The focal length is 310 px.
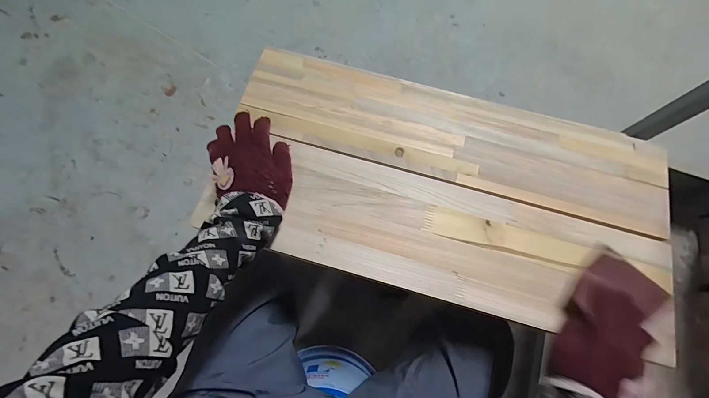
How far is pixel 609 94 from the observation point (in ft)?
3.435

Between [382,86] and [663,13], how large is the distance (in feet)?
5.000

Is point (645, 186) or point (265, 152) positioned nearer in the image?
point (265, 152)

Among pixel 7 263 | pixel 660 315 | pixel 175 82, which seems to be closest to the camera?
pixel 660 315

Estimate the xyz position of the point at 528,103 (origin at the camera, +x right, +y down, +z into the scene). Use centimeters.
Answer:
(59.8, -32.8, 106.9)

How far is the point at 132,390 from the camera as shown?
0.234m

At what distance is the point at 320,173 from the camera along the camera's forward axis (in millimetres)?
444

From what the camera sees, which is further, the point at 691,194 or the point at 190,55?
the point at 190,55

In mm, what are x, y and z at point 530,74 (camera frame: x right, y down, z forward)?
(607, -430, 1077)

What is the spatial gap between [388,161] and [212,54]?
96.7 cm

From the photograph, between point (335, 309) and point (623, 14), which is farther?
point (623, 14)

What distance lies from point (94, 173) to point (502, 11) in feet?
4.656

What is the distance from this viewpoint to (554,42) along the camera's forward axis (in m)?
1.080

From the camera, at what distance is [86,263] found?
2.686 ft

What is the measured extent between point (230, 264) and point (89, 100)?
1.041 metres

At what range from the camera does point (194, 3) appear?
1191 millimetres

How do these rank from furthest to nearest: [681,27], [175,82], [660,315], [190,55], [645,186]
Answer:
[681,27], [190,55], [175,82], [645,186], [660,315]

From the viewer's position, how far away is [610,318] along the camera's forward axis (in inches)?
15.21

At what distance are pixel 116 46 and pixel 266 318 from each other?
1.133 meters

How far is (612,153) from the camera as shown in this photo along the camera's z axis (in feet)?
1.522

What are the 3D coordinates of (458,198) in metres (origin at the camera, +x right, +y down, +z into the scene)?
(0.145, 0.000, 0.437)

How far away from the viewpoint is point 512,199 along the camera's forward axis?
1.460ft

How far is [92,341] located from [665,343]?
0.592 meters
